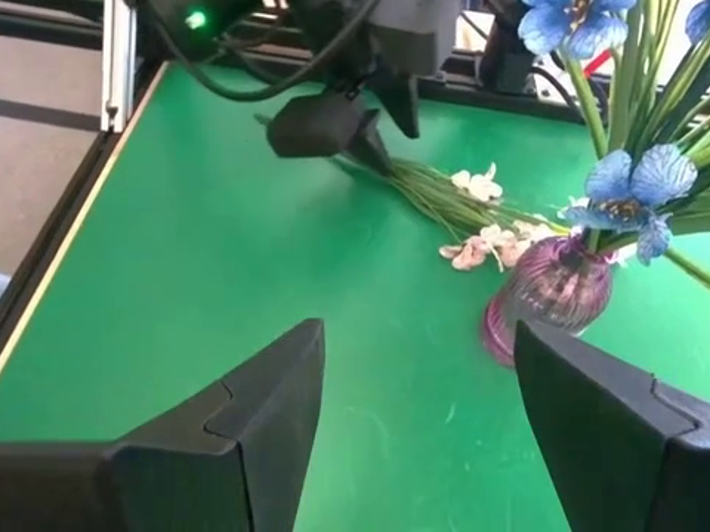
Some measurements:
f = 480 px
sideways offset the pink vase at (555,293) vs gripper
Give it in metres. right 0.093
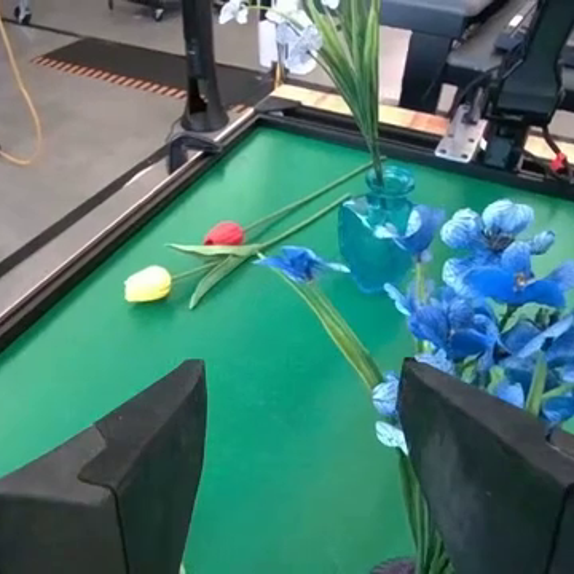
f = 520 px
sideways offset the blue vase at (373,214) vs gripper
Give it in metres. right 0.096
